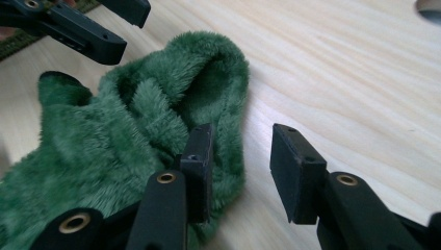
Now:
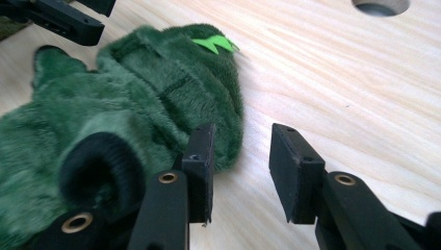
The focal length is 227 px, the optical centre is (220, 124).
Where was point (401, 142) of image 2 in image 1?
out of view
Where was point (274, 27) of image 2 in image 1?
[324, 35]
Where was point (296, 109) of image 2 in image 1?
[352, 130]
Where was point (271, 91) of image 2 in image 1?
[323, 107]
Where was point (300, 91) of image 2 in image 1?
[355, 109]
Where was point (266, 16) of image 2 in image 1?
[316, 22]
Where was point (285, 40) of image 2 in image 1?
[338, 50]
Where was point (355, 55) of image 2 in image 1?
[420, 72]
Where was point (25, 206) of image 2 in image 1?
hidden
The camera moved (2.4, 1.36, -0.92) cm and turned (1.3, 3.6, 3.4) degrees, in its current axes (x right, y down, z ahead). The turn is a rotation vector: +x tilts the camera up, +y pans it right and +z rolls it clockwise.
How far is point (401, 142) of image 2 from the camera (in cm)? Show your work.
In image 1: out of view, so can't triangulate
Depth ~ 14.7 cm
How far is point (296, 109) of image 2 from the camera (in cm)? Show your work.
In image 1: (352, 130)
Lens distortion: small
Corrected for the turn = (352, 130) rotated by (-1.3, -3.6, -3.4) degrees = (334, 128)
Parallax in x = 334 - 296 = 38 px
Pixels from centre = 334 - 220 = 114 px
Depth = (focal length * move right - pixels from centre * move ahead) / parallax = (227 * 2.4 - 114 * (-0.92)) / 38 = (544.8 - (-104.88)) / 38 = 649.68 / 38 = 17.1 cm
